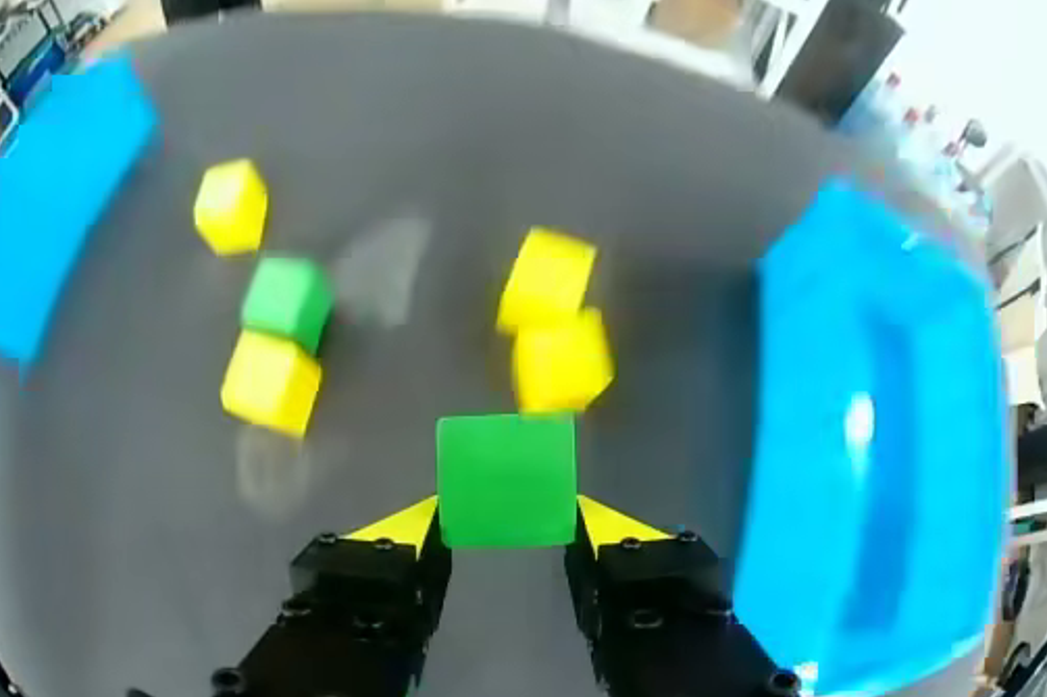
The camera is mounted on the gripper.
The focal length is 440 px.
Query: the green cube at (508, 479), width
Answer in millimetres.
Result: 35 mm
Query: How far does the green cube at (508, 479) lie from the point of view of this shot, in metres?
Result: 0.107 m
